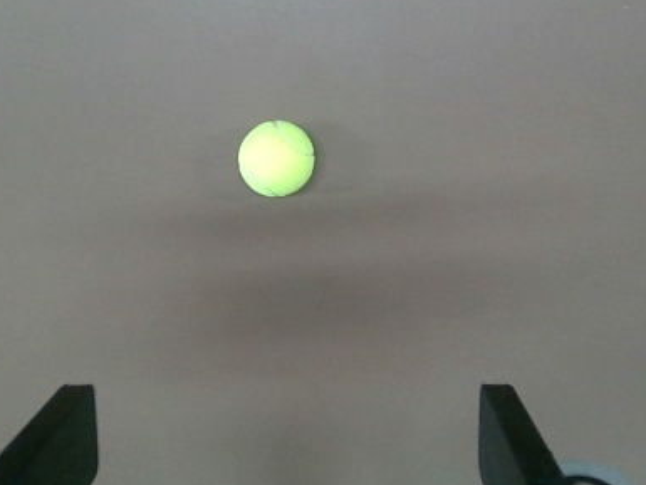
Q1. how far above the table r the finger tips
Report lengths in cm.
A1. 43.5 cm

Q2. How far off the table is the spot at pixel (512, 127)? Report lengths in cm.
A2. 0.0 cm

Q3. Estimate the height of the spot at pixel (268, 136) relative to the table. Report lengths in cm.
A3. 4.0 cm

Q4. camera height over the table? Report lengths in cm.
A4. 58.7 cm

